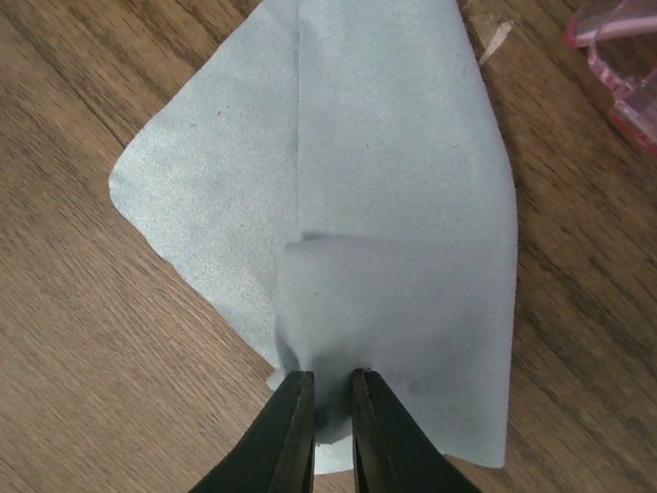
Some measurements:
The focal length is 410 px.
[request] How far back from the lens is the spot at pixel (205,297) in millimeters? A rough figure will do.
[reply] Approx. 111mm.
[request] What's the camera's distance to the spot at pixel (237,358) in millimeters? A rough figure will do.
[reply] Approx. 113mm.
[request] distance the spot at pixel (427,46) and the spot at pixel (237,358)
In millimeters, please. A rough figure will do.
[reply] Approx. 93mm.
